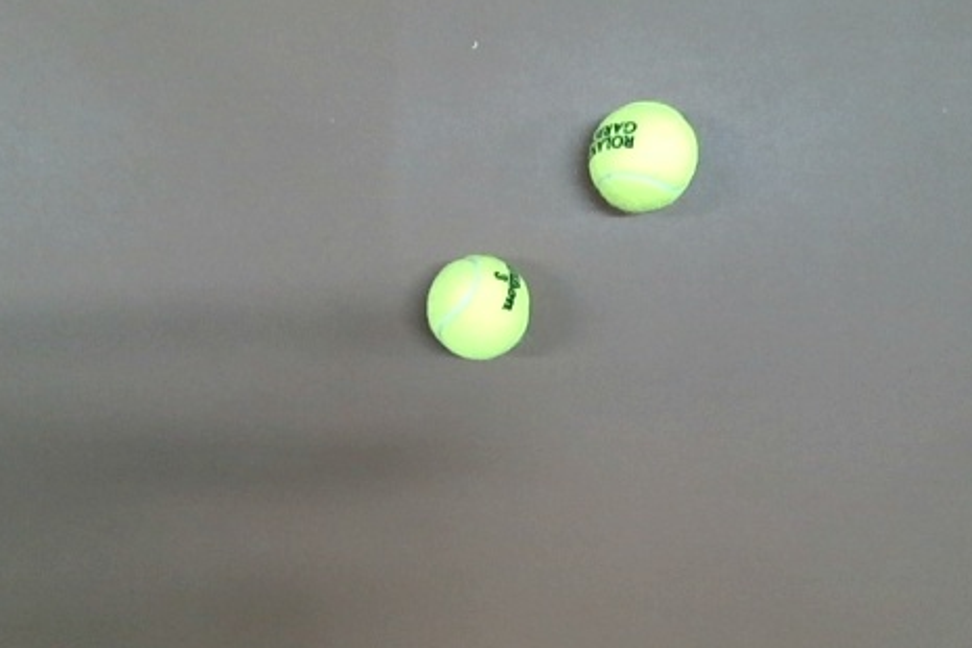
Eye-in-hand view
Edge to edge, the tennis ball near (644, 145) spans 6 cm.
The distance from the camera to the tennis ball near (644, 145) is 48 cm.
